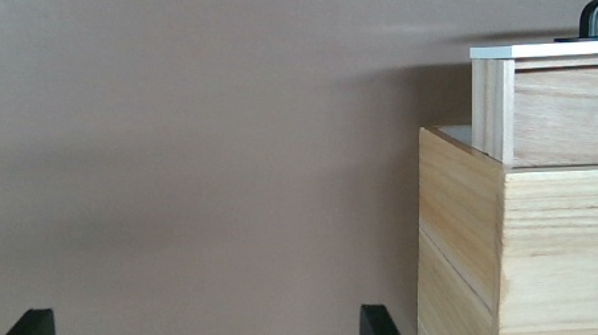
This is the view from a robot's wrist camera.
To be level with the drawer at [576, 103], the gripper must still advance 219 millimetres.
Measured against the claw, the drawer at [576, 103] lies right.
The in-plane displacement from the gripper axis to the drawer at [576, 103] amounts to 257 millimetres to the right and 57 millimetres up.
